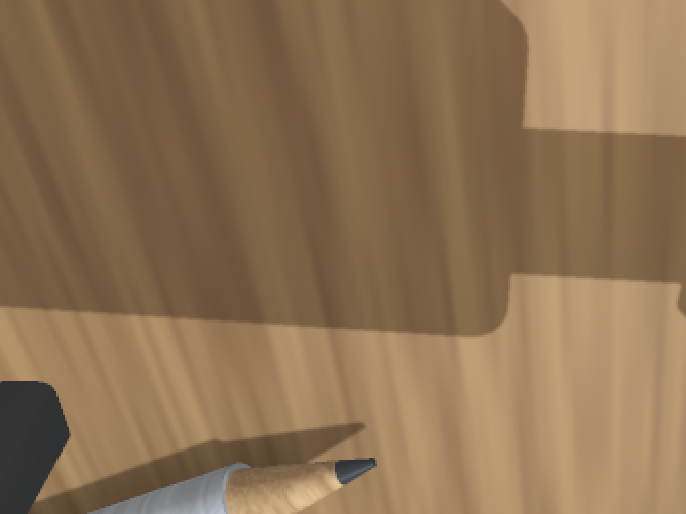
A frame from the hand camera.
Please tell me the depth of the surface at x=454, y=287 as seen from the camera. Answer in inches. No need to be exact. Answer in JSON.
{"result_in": 5}
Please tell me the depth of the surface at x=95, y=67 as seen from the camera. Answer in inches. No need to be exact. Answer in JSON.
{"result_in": 5}
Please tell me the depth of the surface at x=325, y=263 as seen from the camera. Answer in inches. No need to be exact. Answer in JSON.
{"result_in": 5}
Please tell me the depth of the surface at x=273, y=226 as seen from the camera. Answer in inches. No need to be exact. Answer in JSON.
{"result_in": 5}
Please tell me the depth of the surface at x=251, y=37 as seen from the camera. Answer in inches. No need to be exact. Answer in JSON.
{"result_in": 4}
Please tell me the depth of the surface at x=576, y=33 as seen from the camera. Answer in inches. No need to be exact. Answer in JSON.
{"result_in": 4}
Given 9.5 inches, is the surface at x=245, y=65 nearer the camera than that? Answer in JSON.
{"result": true}
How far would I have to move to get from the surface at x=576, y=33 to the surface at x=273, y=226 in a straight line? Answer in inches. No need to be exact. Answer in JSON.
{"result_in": 2}
